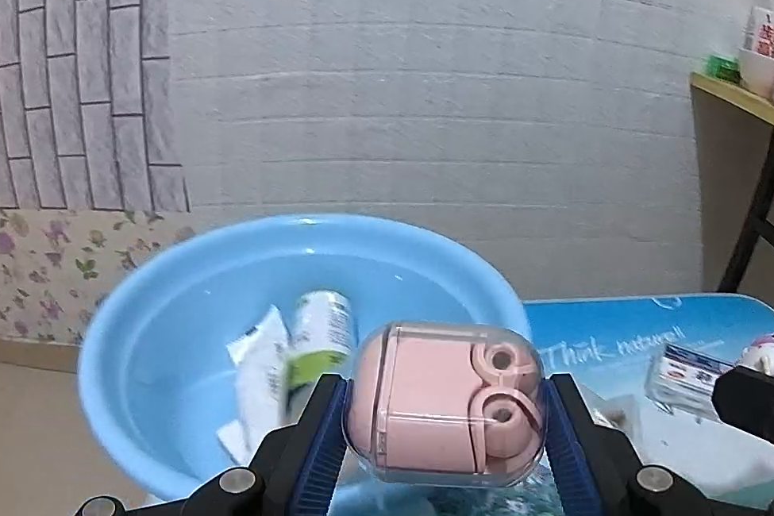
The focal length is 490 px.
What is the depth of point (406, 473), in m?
0.102
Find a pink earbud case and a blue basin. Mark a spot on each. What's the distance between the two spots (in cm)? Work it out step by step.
Pink earbud case: at (440, 410), depth ≈ 10.3 cm
Blue basin: at (194, 358), depth ≈ 31.0 cm
Difference in the image plane ≈ 18.2 cm
Depth difference = 31.0 - 10.3 = 20.7 cm
Total distance = √(difference in the image plane² + depth difference²) = √(18.2² + 20.7²) = 27.6 cm
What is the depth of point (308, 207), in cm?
83.0
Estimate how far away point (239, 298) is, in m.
0.343
